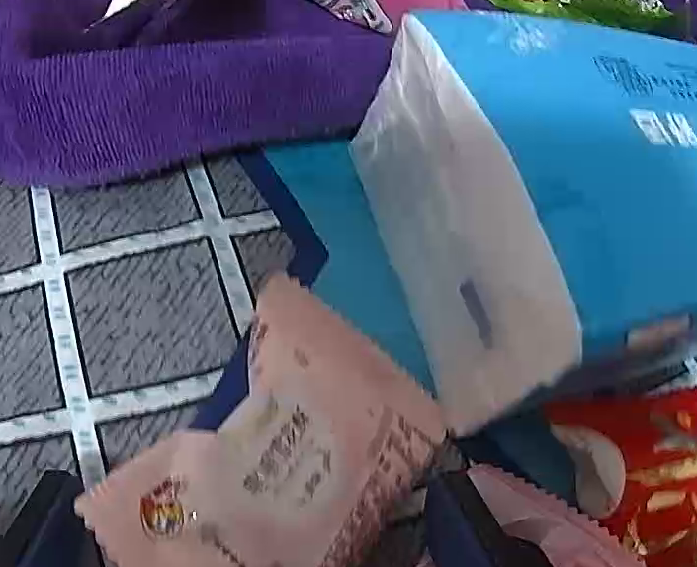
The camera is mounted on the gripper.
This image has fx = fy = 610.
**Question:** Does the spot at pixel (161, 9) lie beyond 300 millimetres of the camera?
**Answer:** No.

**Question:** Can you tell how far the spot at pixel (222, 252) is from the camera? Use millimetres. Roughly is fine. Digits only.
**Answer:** 147

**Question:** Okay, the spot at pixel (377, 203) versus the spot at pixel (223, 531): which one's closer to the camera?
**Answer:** spot at pixel (223, 531)

